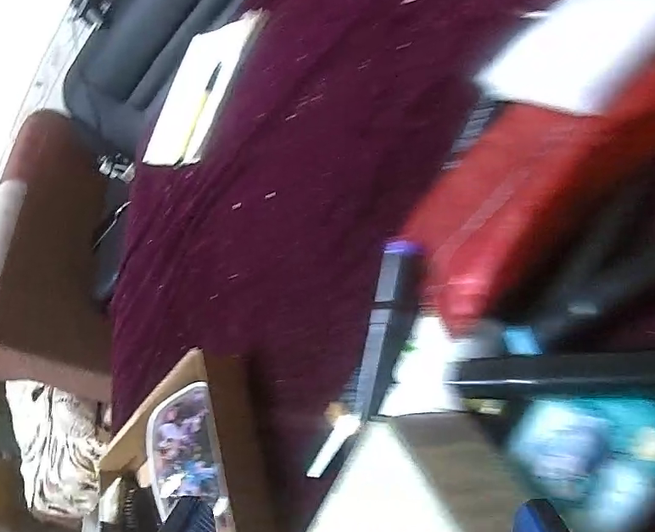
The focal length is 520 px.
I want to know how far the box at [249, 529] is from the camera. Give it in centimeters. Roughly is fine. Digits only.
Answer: 26
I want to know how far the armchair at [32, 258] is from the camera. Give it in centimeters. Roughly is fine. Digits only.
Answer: 137
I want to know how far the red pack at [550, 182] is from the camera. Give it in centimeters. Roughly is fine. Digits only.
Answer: 17
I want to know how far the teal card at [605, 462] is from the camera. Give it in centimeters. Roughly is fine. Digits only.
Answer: 14
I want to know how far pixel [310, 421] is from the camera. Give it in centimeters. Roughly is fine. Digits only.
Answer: 27
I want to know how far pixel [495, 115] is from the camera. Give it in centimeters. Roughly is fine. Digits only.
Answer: 22
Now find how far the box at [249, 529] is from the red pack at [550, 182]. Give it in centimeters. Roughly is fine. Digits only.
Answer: 23
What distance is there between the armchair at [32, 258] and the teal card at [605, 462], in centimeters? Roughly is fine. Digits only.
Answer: 157
